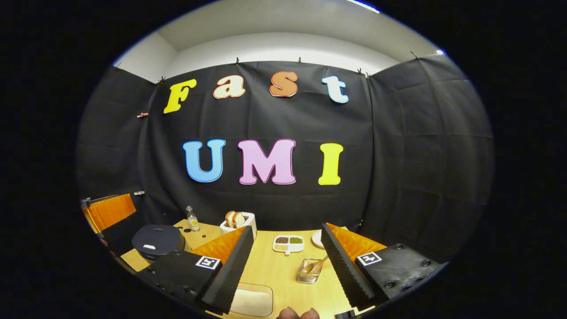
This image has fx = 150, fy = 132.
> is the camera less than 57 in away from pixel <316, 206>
Yes
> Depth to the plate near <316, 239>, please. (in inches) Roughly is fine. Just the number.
25
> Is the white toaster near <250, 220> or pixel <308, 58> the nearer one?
white toaster near <250, 220>
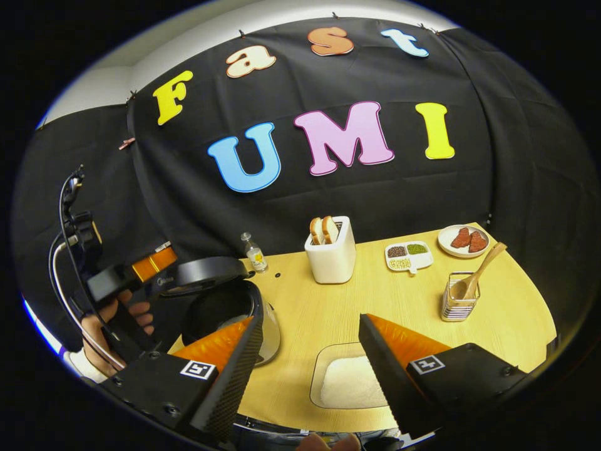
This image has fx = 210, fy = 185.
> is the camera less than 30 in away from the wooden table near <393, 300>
Yes
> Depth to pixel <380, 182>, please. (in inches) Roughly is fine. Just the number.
31
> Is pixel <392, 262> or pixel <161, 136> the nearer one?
pixel <392, 262>
